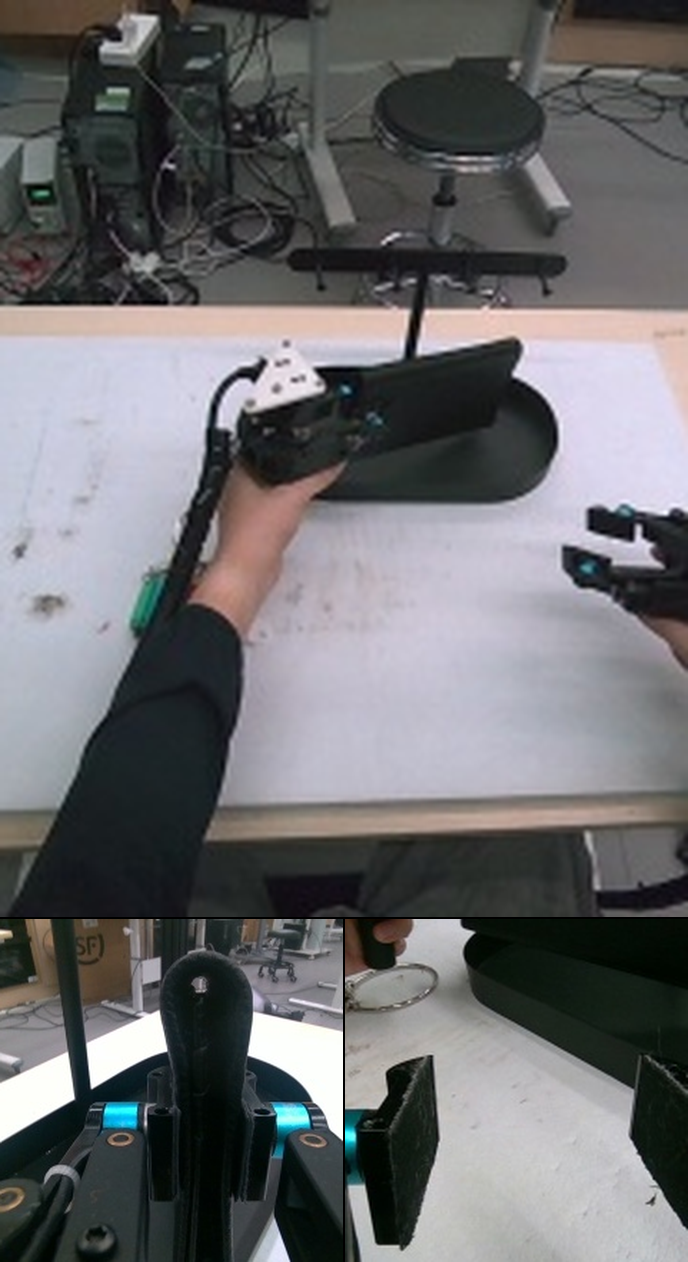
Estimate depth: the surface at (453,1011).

I'd estimate 32.6 centimetres.

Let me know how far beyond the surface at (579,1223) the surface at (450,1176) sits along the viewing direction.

Depth difference is 2.8 centimetres.

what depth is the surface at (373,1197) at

About 7.7 centimetres.

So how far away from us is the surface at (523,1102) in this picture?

The camera is 23.6 centimetres from the surface at (523,1102).

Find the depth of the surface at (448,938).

Its depth is about 45.0 centimetres.

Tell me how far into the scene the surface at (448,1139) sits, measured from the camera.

22.0 centimetres, roughly.

